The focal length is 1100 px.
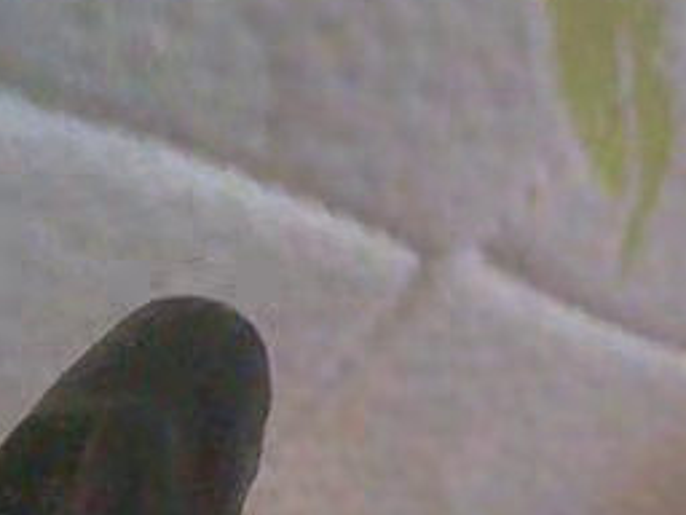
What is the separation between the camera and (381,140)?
128 mm

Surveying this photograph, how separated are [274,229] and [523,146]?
0.032 m

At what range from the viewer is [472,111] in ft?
0.419

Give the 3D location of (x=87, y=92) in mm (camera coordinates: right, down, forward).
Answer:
(-25, -16, 116)

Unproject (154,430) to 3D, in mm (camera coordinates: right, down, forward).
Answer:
(-13, 13, 81)

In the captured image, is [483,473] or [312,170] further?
[483,473]

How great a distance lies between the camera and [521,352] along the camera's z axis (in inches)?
6.26

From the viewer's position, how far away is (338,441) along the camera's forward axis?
0.537 ft

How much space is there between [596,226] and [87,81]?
0.223 ft

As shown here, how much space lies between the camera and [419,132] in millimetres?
128

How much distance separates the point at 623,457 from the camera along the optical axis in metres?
0.185

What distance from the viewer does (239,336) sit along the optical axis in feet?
0.330

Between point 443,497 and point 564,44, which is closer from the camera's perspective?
point 564,44

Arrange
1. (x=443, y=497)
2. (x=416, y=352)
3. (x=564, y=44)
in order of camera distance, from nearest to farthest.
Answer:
1. (x=564, y=44)
2. (x=416, y=352)
3. (x=443, y=497)

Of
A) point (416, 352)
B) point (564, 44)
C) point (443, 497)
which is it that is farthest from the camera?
point (443, 497)

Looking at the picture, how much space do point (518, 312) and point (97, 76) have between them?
0.067m

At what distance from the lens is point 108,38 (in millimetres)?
112

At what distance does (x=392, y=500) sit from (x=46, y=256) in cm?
7.5

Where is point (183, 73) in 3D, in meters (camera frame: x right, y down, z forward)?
(-0.016, -0.019, 0.116)

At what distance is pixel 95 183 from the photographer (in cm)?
12.3

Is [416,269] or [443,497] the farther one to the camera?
[443,497]

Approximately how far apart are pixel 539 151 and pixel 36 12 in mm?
59

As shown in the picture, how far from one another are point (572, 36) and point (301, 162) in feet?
0.113
